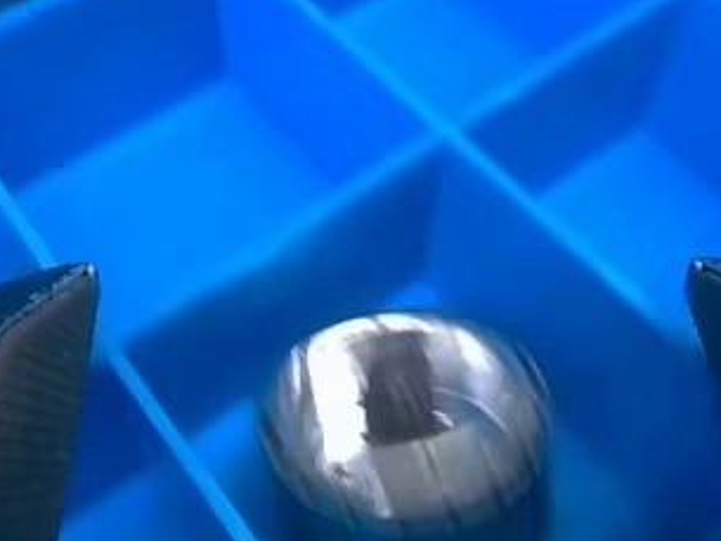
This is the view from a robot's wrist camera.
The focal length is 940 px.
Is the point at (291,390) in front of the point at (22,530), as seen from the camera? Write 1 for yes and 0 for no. 0
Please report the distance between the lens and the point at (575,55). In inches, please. It's roughly 5.4 in from the lens.
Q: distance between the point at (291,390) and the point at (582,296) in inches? Roughly 1.5 in in a straight line.
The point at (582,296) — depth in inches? Maybe 4.8 in.
